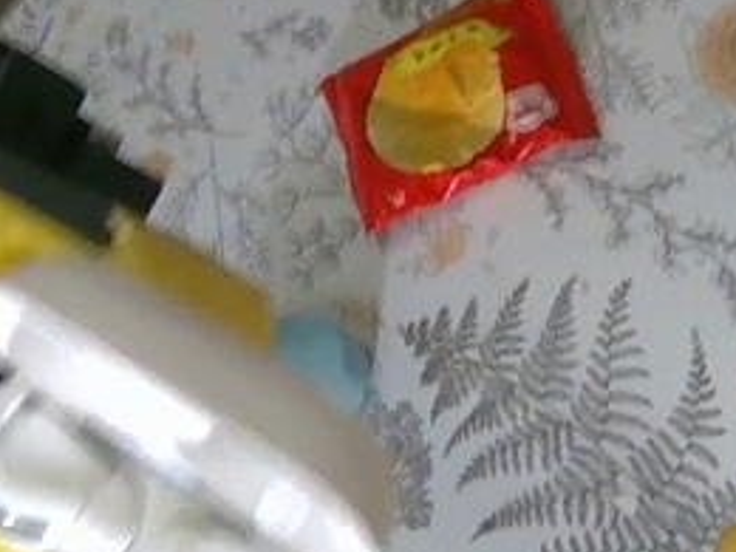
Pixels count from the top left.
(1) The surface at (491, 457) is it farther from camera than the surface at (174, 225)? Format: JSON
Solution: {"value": false}
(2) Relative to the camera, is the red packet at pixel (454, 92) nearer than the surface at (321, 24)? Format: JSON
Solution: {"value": true}
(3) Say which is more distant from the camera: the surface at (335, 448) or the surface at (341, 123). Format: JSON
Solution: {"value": "surface at (341, 123)"}
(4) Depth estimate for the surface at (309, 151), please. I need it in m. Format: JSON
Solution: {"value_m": 0.475}
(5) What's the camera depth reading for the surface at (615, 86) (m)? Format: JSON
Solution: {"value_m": 0.408}
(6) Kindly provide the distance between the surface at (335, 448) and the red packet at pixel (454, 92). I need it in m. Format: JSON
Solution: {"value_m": 0.321}
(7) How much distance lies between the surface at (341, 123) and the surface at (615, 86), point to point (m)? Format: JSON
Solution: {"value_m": 0.115}
